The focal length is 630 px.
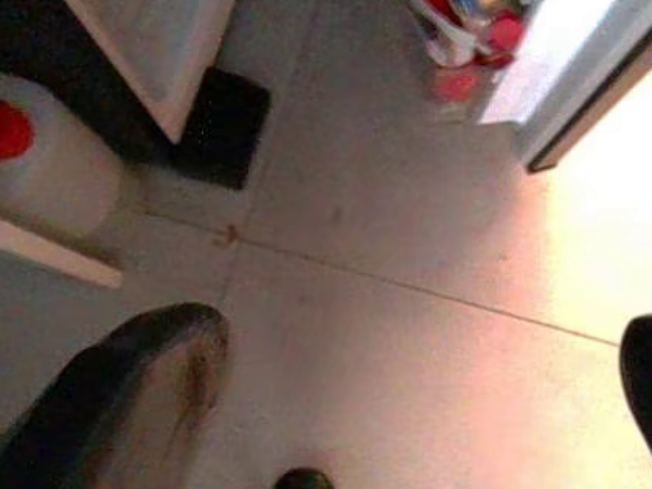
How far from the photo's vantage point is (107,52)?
0.480 metres

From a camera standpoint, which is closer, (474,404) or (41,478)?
(41,478)

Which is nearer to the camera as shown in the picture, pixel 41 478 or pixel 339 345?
pixel 41 478

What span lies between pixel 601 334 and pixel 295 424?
330mm

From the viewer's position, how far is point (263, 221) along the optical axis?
658mm

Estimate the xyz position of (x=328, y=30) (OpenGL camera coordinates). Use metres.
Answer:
(0.004, 0.227, -0.678)

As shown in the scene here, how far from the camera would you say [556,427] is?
24.64 inches

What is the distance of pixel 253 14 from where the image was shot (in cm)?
68.0

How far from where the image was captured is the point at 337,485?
2.045 ft

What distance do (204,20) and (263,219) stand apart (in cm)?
19.9

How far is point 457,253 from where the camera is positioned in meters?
0.651

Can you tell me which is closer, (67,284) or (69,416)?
(69,416)

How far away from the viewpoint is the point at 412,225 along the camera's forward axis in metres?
0.655

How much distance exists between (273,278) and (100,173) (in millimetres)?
194

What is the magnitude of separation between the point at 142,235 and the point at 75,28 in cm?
25.1

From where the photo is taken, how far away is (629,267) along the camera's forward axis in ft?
2.121

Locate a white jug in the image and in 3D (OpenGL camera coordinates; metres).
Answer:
(22, 151), at (-0.223, 0.068, -0.486)

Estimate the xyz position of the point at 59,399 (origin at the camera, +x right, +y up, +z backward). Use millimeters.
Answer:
(-29, -17, -70)
